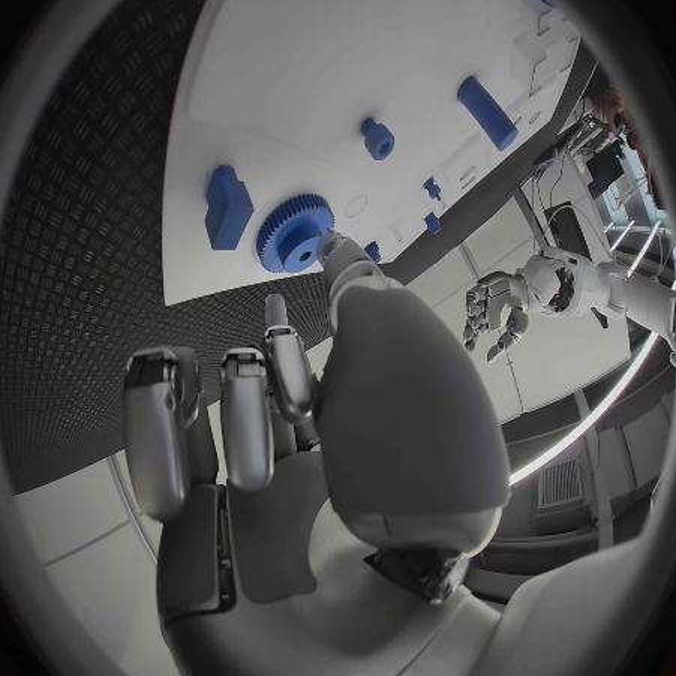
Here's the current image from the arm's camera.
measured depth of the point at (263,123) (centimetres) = 7
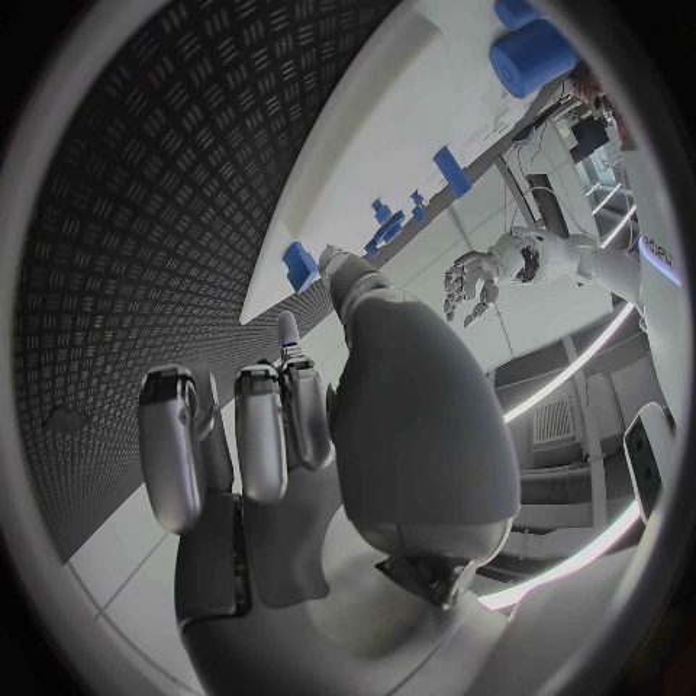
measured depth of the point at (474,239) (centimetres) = 119
